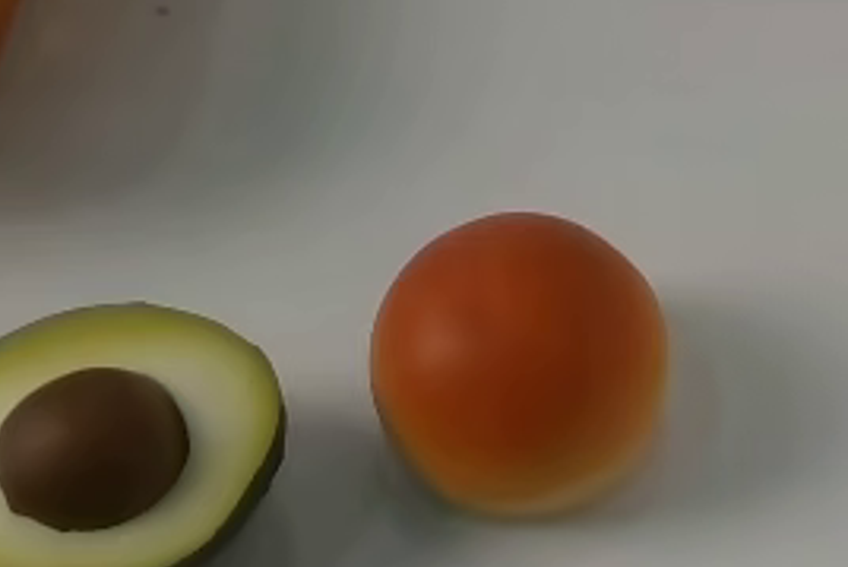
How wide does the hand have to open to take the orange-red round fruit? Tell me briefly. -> About 6.4 centimetres.
